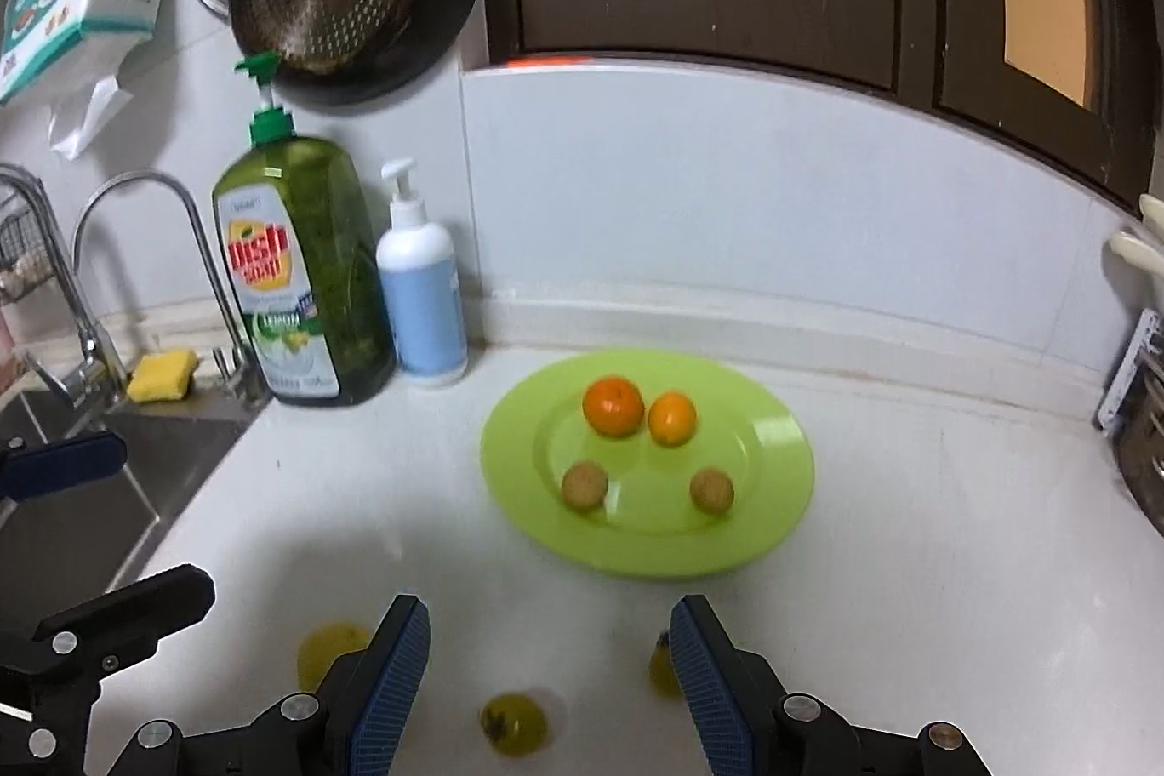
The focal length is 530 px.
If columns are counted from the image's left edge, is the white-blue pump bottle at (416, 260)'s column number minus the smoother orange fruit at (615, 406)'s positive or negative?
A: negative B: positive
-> A
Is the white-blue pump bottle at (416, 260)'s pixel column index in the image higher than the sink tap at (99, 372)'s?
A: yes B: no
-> A
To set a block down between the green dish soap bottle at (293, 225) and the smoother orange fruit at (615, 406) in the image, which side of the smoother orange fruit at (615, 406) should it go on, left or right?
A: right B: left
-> B
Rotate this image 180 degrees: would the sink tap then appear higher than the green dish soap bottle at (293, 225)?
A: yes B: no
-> A
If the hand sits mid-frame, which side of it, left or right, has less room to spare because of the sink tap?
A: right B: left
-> B
